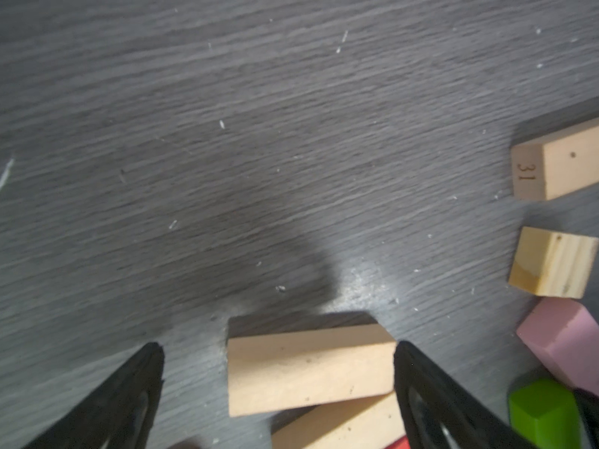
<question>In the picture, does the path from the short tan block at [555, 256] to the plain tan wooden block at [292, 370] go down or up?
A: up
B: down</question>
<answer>B</answer>
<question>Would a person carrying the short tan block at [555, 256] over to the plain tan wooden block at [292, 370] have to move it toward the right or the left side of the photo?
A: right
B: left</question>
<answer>B</answer>
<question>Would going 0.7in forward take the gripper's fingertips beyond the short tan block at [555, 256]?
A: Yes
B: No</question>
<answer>B</answer>
